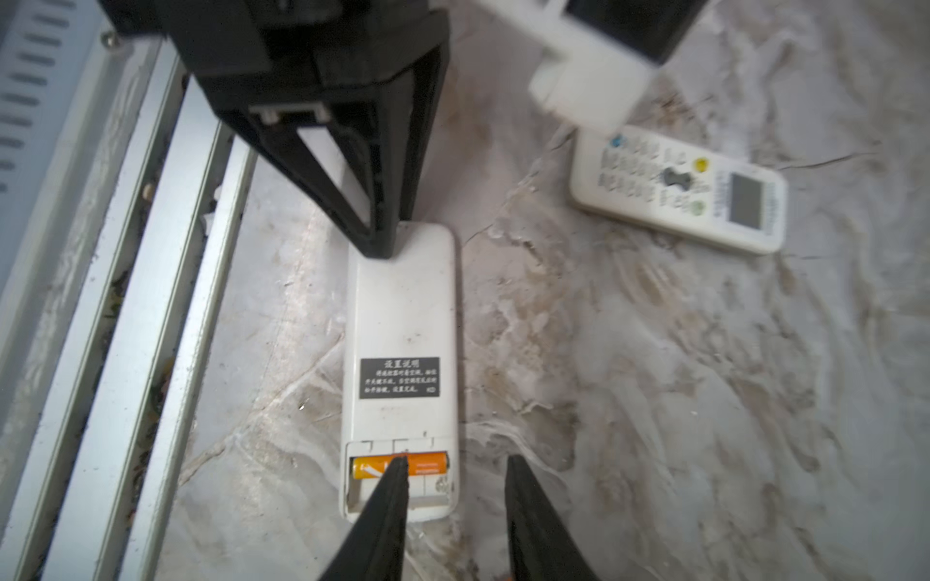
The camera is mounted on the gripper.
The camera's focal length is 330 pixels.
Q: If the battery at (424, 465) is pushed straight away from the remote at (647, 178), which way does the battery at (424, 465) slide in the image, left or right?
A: left
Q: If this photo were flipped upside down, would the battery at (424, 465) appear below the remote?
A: no
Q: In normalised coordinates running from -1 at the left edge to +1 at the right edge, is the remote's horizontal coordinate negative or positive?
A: positive
